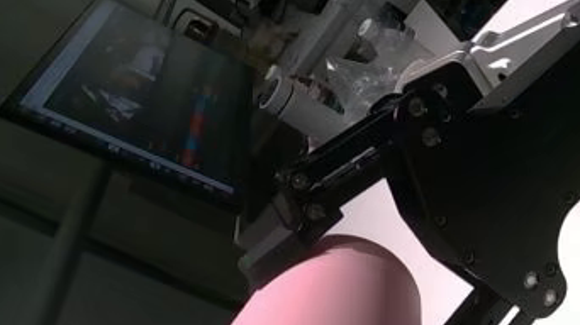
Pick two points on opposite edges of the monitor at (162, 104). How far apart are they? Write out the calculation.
Real span ≈ 36.5 cm
Edges: (47, 54), (248, 141)
Apparent span = √((248 - 47)² + (141 - 54)²) = 219 px
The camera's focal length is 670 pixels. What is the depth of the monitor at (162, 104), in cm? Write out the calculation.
Depth = focal length · real span / apparent span = 670 · 36.5 / 219 = 111.7 cm
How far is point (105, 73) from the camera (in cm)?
116.0
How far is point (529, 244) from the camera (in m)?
0.21
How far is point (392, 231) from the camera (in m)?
0.68
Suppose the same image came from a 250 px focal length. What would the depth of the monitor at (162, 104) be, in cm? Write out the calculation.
Depth = focal length · real span / apparent span = 250 · 36.5 / 219 = 41.7 cm
